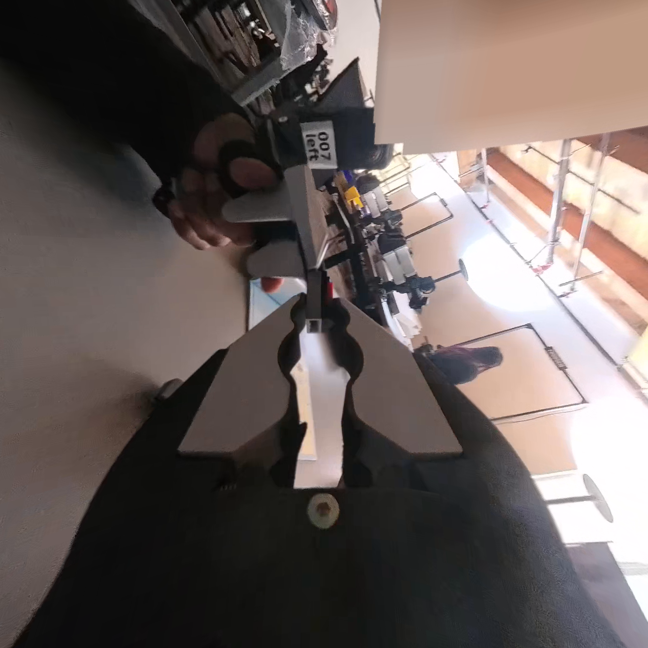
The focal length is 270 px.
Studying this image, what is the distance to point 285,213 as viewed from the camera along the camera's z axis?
0.517 ft

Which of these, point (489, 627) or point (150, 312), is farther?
point (150, 312)

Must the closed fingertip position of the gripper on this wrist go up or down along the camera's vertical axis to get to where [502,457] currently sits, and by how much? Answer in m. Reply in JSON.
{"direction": "down", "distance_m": 0.046}

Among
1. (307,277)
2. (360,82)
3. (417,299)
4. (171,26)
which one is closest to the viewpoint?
(307,277)

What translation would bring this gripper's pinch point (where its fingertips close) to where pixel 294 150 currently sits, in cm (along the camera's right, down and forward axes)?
(-1.6, -9.0, 1.0)

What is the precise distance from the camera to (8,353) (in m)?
0.125

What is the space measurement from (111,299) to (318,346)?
0.311 meters

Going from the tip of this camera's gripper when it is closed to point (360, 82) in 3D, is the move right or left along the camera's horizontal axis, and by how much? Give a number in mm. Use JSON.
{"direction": "right", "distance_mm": 128}

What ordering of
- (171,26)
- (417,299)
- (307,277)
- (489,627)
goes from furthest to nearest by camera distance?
(171,26) → (417,299) → (307,277) → (489,627)

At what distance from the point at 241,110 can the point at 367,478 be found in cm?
35.9

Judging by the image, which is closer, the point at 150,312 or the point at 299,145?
the point at 299,145

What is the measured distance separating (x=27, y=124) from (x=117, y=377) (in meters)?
0.165

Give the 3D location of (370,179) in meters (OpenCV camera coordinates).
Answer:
(0.280, -0.866, 1.628)

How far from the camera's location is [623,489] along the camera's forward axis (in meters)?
2.668

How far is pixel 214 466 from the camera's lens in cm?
6.1

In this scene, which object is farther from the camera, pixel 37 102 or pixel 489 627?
pixel 37 102

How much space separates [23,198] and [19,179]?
1.3 centimetres

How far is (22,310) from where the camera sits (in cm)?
13.4

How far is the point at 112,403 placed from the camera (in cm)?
15.6

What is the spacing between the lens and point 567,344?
11.478 ft

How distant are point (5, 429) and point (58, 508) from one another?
4.2cm

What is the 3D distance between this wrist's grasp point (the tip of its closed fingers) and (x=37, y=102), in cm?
22.6

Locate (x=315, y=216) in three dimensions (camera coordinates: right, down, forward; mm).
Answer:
(-5, -60, 153)

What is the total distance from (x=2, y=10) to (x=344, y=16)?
21.901 ft

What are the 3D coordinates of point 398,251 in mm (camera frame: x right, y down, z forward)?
(353, -345, 1290)

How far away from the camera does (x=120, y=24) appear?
0.182 m

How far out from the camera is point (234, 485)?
0.063m
